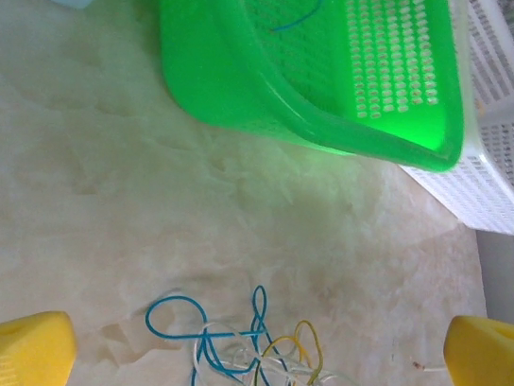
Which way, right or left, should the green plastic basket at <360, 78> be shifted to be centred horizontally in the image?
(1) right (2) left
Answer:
(2)
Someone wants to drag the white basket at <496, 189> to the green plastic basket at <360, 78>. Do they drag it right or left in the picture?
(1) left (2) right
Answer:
(1)
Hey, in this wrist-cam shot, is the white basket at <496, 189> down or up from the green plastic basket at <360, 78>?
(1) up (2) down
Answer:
(2)
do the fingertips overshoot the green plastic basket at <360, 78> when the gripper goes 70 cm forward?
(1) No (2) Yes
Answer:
(2)
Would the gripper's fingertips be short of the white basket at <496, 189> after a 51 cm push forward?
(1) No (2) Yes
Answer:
(1)
